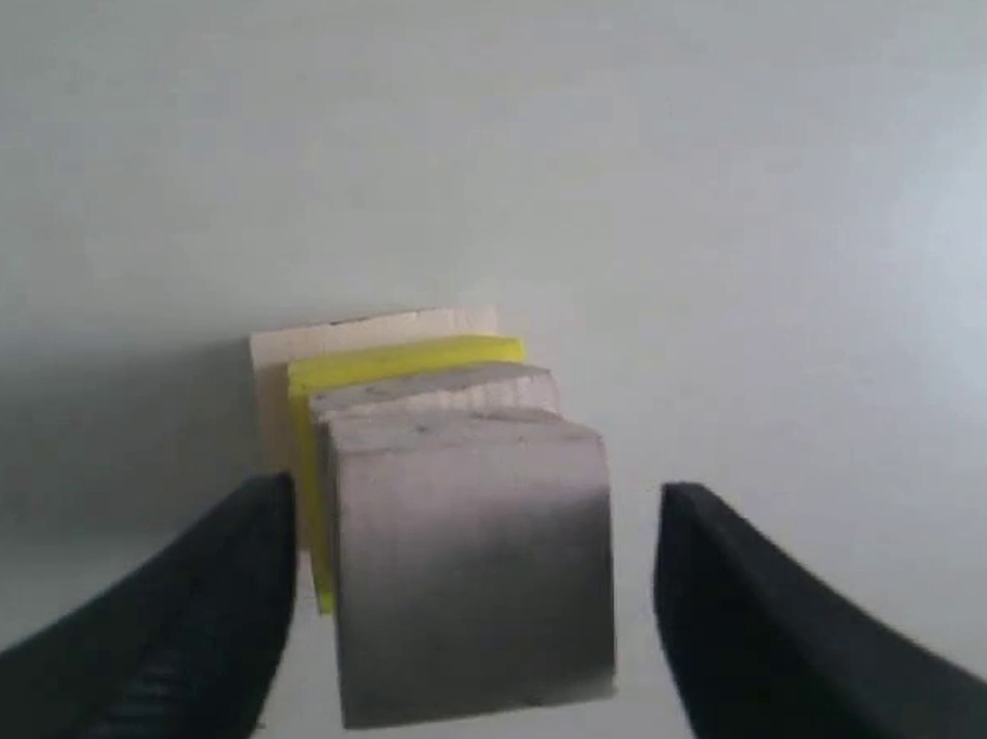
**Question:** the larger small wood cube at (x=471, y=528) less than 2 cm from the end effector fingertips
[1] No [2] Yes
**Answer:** 2

